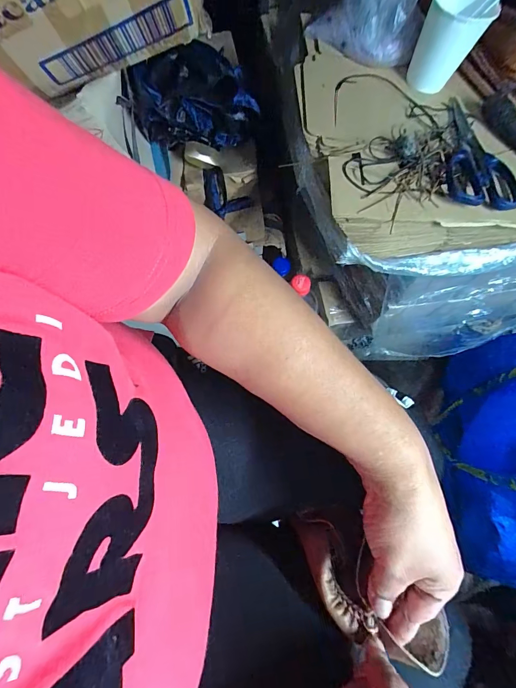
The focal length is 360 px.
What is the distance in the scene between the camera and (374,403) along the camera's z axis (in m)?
0.227

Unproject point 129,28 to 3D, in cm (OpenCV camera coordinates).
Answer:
(-12.8, -31.4, 34.3)

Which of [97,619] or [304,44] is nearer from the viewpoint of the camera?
[97,619]

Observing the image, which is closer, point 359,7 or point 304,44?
point 359,7

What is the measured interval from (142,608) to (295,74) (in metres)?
0.556

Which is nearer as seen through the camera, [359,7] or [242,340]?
[242,340]

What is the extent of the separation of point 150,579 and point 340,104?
502mm

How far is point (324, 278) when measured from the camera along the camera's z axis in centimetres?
64.5

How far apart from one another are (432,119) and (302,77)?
172 millimetres

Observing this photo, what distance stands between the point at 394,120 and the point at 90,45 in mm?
343

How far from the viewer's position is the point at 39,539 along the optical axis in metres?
0.129

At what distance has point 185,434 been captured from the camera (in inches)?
10.25

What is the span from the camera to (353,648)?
10.65 inches

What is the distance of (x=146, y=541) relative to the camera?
0.189m

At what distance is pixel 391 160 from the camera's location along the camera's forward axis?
405mm

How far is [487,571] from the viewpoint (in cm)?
63.5

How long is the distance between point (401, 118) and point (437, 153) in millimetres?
67

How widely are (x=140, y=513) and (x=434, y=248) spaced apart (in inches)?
16.17

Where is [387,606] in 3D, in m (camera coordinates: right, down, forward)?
(0.092, 0.187, 0.261)

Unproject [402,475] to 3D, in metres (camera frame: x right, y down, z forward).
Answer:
(0.090, 0.081, 0.224)

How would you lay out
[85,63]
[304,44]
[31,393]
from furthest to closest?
1. [304,44]
2. [85,63]
3. [31,393]

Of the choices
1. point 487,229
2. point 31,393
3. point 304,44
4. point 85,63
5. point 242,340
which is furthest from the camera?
point 304,44

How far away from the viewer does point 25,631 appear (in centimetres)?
13.2
